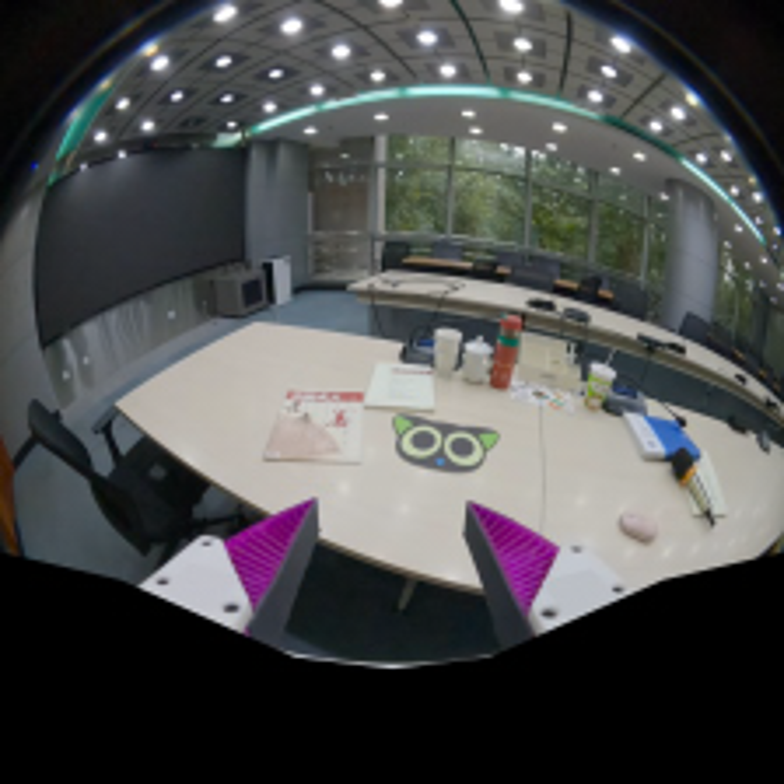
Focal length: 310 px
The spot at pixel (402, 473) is 0.000 meters above the work surface.
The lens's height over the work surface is 0.446 meters.
